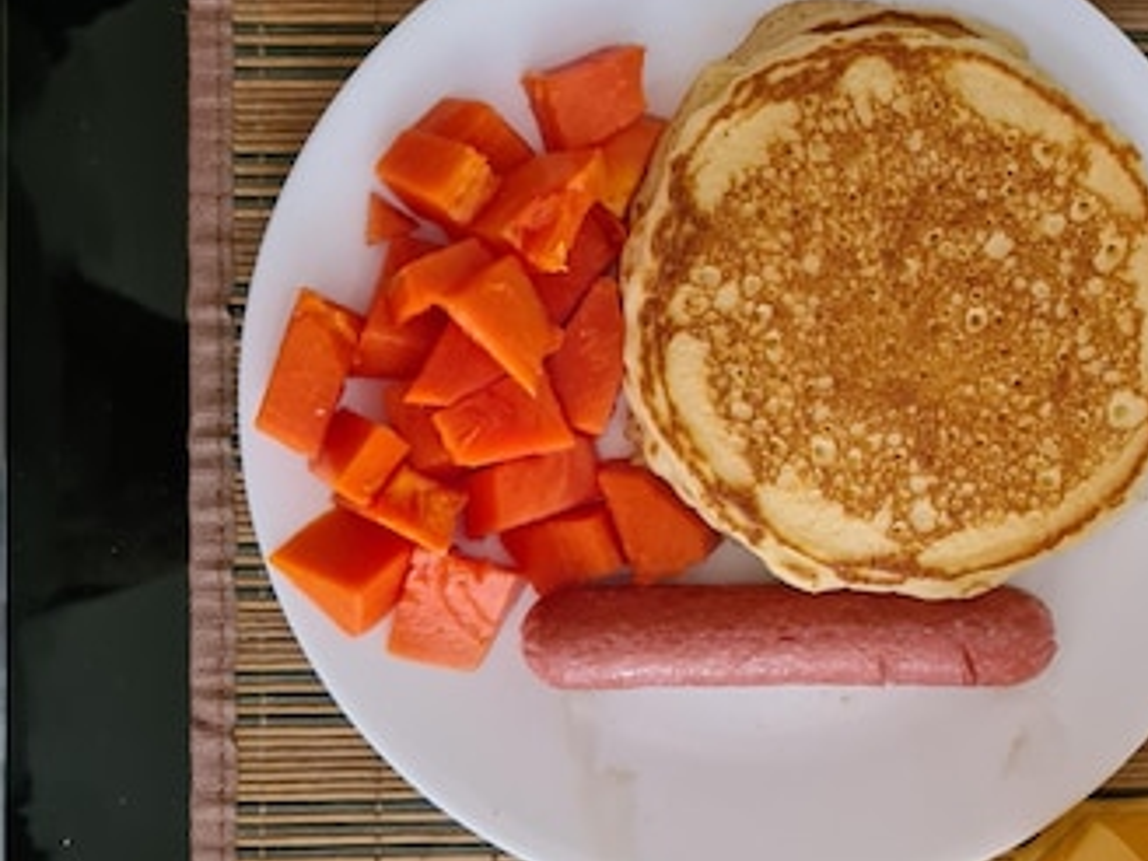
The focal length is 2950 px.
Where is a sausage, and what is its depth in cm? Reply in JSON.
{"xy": [782, 638], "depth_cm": 71.9}
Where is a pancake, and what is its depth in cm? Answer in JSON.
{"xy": [897, 306], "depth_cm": 71.1}
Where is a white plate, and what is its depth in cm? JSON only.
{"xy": [782, 743], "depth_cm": 73.8}
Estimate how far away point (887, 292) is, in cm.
71.1
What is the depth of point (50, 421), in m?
0.769
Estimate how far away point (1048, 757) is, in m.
0.736
